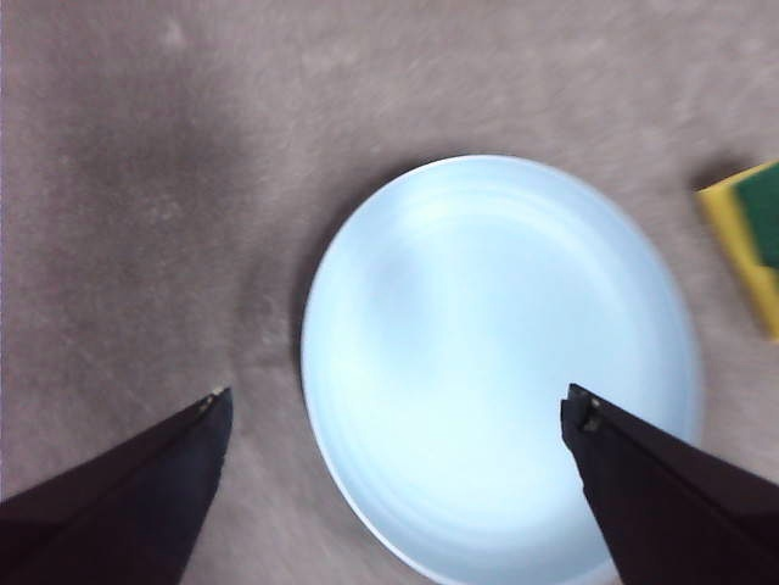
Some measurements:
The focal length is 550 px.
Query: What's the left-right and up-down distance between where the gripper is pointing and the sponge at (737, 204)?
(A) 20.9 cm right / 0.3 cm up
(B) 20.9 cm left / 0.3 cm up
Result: A
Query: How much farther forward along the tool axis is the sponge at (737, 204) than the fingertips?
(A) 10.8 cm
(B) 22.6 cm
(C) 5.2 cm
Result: B
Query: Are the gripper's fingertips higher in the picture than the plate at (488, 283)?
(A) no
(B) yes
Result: A
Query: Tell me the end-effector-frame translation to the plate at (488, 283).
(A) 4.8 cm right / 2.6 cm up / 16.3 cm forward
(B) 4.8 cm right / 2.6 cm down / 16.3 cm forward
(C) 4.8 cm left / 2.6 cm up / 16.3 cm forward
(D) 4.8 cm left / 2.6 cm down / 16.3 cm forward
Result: B
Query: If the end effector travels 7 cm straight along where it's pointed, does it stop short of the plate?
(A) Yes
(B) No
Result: A
